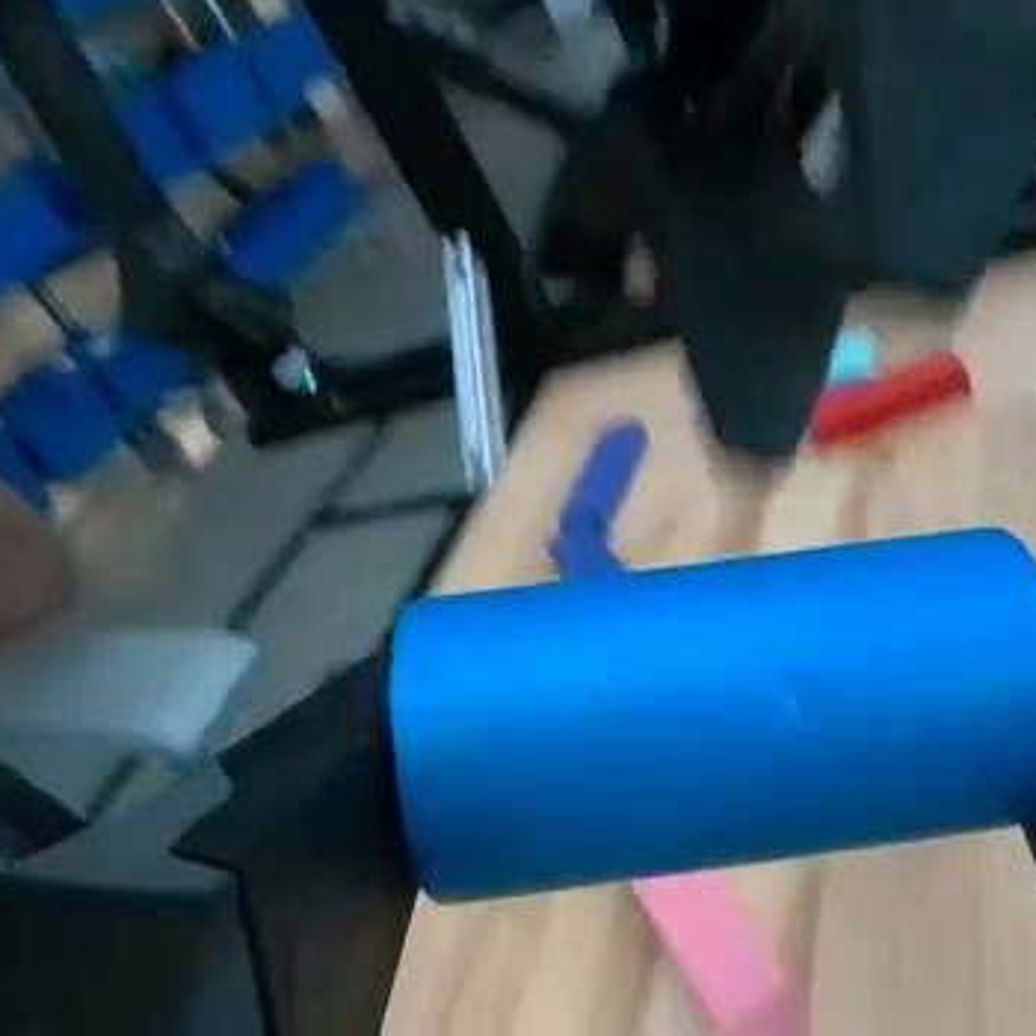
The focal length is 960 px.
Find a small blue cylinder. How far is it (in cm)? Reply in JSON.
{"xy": [818, 700], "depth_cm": 8.1}
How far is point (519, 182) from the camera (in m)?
0.556
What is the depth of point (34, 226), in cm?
240.1
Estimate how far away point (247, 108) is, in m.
2.587
